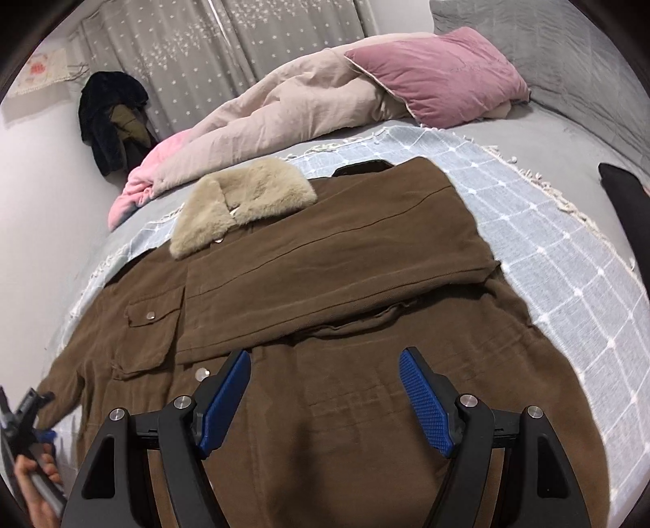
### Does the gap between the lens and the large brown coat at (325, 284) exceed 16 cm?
yep

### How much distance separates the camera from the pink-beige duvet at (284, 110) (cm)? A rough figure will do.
60 cm

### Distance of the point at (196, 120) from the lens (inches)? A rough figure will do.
65 in

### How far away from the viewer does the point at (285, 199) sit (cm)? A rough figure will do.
35 cm

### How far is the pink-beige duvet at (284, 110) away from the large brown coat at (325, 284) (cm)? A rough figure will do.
63 cm

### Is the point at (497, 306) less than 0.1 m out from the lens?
nope

